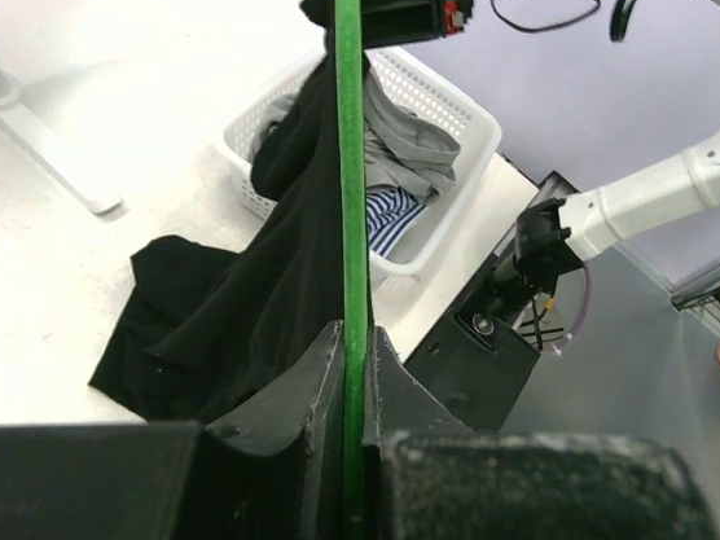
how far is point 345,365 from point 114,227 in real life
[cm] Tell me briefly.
50.8 cm or so.
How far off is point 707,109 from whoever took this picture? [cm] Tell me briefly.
69.6 cm from the camera.
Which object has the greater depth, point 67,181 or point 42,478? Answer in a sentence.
Point 67,181 is the more distant one.
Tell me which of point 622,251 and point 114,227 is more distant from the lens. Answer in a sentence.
That's point 622,251.
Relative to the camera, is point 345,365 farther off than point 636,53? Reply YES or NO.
NO
